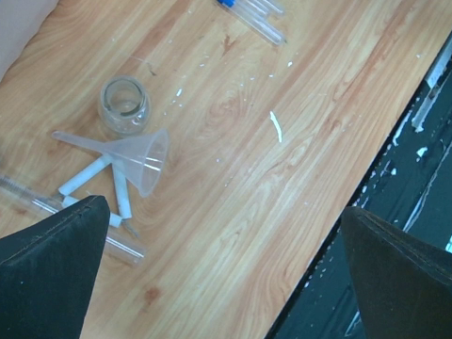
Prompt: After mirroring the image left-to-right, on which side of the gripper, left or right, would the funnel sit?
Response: Right.

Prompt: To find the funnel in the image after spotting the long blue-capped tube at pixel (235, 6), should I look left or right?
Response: Left.

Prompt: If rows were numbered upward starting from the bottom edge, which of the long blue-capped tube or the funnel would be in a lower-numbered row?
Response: The funnel.

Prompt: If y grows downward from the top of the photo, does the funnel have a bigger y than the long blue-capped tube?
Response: Yes.

